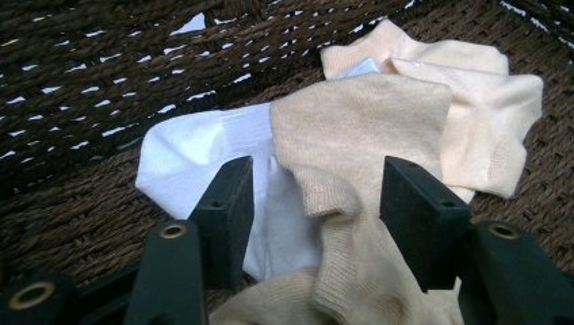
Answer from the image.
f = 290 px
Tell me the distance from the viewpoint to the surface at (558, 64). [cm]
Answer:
21.3cm
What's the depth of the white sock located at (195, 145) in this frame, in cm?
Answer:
15.9cm
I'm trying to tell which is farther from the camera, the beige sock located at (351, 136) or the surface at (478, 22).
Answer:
The surface at (478, 22)
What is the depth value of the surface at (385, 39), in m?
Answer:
0.202m
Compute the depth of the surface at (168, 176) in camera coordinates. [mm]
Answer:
143mm
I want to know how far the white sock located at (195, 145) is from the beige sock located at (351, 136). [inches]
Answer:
3.3in
